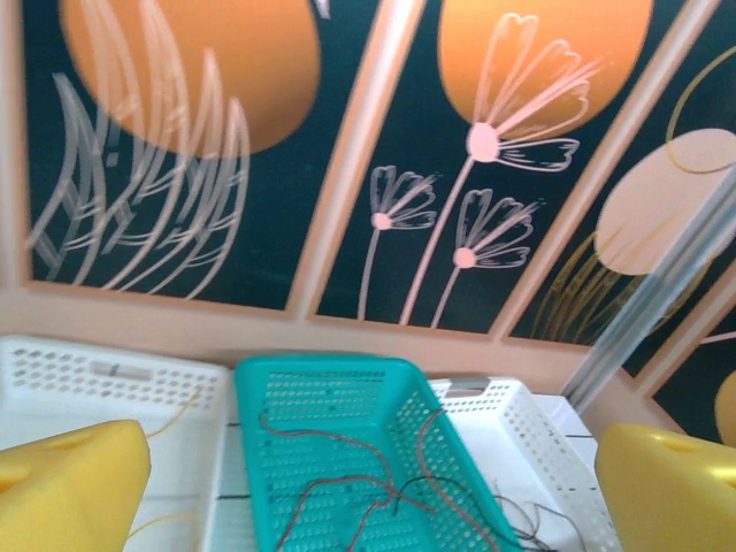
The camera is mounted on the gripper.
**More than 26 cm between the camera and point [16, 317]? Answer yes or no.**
Yes.

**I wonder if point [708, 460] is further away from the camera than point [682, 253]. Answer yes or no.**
No.

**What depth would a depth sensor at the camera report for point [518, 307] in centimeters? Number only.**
75.5

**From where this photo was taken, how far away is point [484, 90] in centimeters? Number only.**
53.0

